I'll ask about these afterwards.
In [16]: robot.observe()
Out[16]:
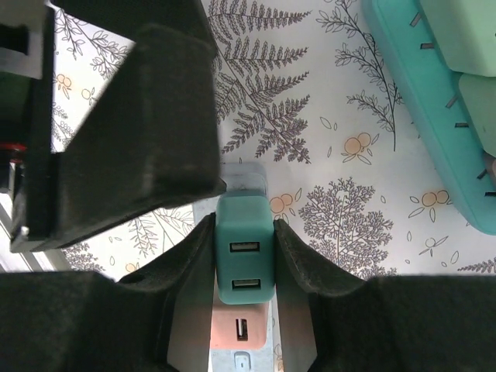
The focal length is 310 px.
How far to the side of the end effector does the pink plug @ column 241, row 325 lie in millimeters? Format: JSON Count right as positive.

{"right_mm": -2}

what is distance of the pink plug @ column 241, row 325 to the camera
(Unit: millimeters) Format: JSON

{"answer_mm": 141}

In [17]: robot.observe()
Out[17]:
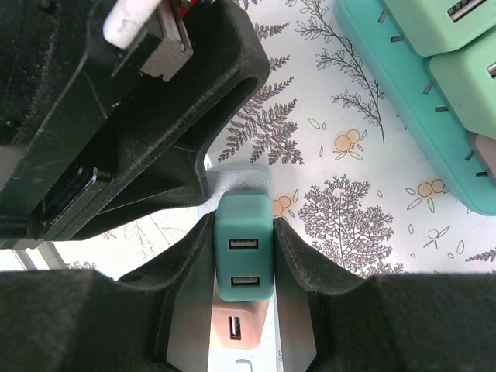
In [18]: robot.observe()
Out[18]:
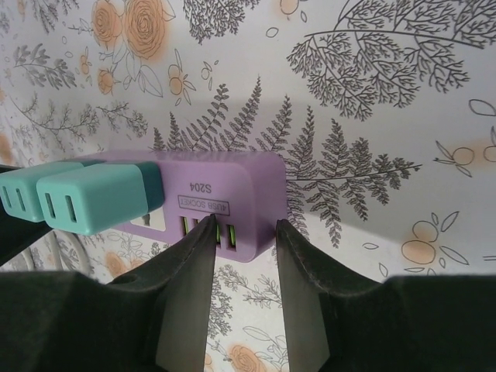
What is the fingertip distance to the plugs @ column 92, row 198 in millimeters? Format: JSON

{"answer_mm": 70}

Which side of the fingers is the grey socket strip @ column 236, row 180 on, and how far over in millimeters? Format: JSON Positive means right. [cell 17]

{"right_mm": -6}

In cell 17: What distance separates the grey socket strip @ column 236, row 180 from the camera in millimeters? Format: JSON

{"answer_mm": 172}

